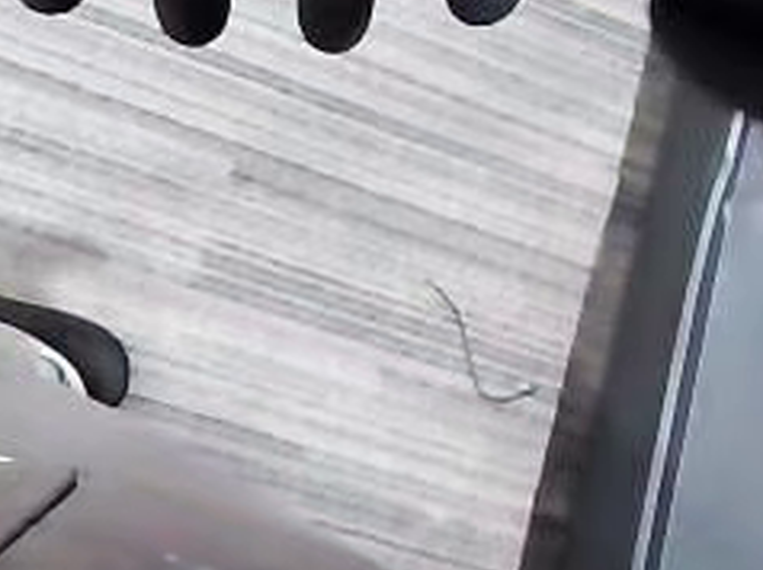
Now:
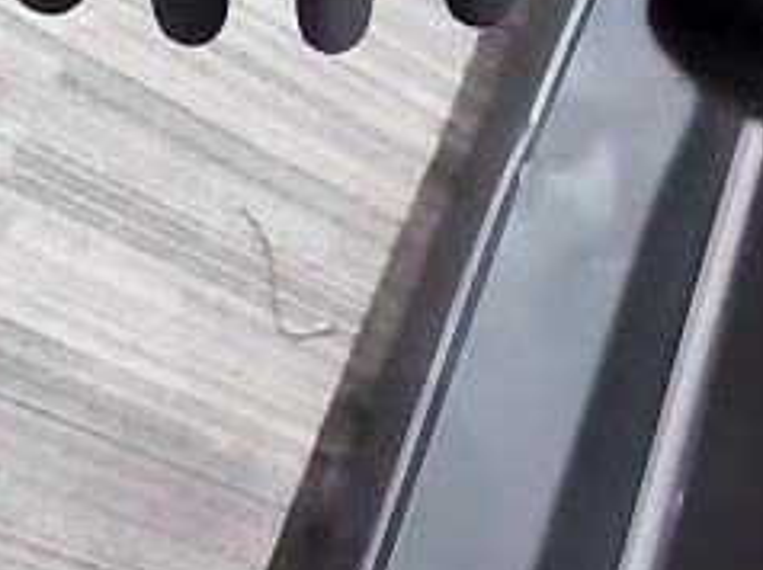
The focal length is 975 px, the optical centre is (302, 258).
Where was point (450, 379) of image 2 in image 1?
[682, 436]
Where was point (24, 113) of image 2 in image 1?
[205, 216]
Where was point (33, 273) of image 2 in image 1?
[235, 371]
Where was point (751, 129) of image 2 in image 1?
out of view
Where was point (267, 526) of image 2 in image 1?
out of view
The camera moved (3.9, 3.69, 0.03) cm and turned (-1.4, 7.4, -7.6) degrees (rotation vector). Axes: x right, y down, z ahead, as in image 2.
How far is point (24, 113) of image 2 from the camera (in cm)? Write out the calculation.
Same point in image 1: (205, 216)
Lens distortion: small
With the camera's turn undone = (205, 216) rotated by (1.4, -7.4, 7.6) degrees = (84, 170)
Parallax in x = 84 - 24 = 60 px
Pixels from centre = 84 - 302 = -218 px
Depth = (focal length × move right - pixels from centre × move ahead) / parallax = (975 × 3.9 - (-218) × 0.03) / 60 = (3802.5 - (-6.54)) / 60 = 3809.04 / 60 = 63.5 cm
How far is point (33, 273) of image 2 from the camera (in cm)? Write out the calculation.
Same point in image 1: (235, 371)
Lens distortion: small
With the camera's turn undone = (235, 371) rotated by (1.4, -7.4, 7.6) degrees = (94, 330)
Parallax in x = 94 - 33 = 61 px
Pixels from centre = 94 - 302 = -208 px
Depth = (focal length × move right - pixels from centre × move ahead) / parallax = (975 × 3.9 - (-208) × 0.03) / 61 = (3802.5 - (-6.24)) / 61 = 3808.74 / 61 = 62.4 cm
